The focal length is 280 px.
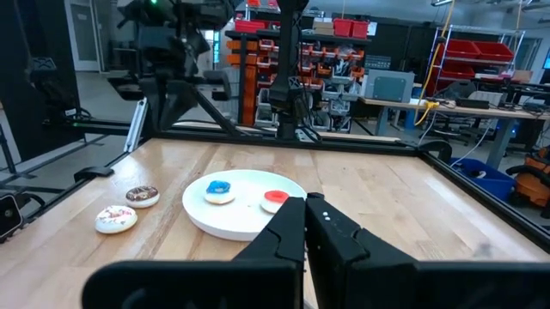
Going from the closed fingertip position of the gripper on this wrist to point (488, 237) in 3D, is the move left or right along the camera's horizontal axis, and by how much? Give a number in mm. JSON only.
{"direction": "right", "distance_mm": 310}

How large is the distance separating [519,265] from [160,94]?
435mm

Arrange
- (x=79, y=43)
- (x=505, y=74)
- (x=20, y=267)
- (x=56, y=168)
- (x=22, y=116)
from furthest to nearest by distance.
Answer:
(x=79, y=43)
(x=505, y=74)
(x=56, y=168)
(x=22, y=116)
(x=20, y=267)

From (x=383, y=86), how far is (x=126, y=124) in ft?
5.961

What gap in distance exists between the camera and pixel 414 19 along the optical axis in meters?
3.457

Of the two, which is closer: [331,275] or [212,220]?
[331,275]

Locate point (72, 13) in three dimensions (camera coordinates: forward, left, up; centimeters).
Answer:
(363.8, 268.6, 188.4)

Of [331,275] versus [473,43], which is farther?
[473,43]

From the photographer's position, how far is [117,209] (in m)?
0.379

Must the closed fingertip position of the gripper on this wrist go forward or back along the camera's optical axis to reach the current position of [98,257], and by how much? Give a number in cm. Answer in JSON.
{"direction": "forward", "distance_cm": 20.6}

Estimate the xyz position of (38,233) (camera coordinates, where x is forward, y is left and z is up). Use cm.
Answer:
(34.7, 29.9, -9.7)

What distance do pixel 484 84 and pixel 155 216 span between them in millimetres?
3306

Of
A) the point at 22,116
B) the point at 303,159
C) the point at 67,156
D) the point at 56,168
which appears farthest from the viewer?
the point at 67,156

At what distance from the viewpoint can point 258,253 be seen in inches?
2.39

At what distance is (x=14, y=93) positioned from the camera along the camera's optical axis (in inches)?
72.04

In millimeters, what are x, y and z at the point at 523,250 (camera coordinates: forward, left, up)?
(393, -353, -135)

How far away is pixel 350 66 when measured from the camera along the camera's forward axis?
80.24 inches

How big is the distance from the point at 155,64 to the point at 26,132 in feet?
7.187

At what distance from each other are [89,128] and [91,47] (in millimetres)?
3937

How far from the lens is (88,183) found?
0.477 m

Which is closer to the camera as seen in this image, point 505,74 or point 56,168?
point 56,168

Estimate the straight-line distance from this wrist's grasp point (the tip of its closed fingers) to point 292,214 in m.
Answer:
0.025

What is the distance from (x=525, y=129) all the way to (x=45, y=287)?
4156mm

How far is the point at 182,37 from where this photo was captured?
0.387 m

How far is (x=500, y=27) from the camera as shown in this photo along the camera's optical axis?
11.643 ft

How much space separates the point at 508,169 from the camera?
224.1cm

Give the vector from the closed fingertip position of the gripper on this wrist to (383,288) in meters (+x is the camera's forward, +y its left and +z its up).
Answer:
(-0.065, -0.007, -0.003)
